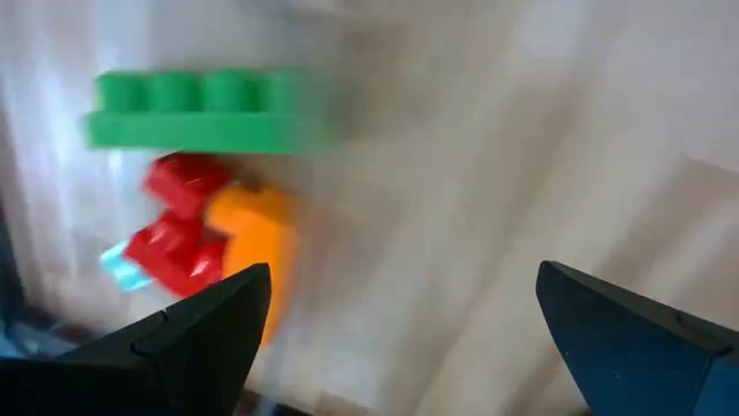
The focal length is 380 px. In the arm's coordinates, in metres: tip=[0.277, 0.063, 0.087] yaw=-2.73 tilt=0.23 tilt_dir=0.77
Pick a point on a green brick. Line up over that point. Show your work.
Green brick: pixel (224, 111)
Where the gripper would land: (433, 169)
Gap right in the image ≈ -0.100 m
Gap up in the image ≈ 0.032 m
Image right, in the arm's axes = (cos(yaw), sin(yaw)) = (cos(-2.73), sin(-2.73)) = (-0.916, -0.400)
Image up, in the arm's axes = (-sin(yaw), cos(yaw)) = (0.400, -0.916)
Move = gap right * image right + gap up * image up = -0.100 * (-0.916, -0.400) + 0.032 * (0.400, -0.916) = (0.104, 0.011) m
Target = tip + move = (0.277, 0.063) + (0.104, 0.011) = (0.381, 0.074) m
Distance to move = sqrt(0.104^2 + 0.011^2) = 0.105 m
Already lined up (within 0.02 m)? 0.105 >= 0.02, so no
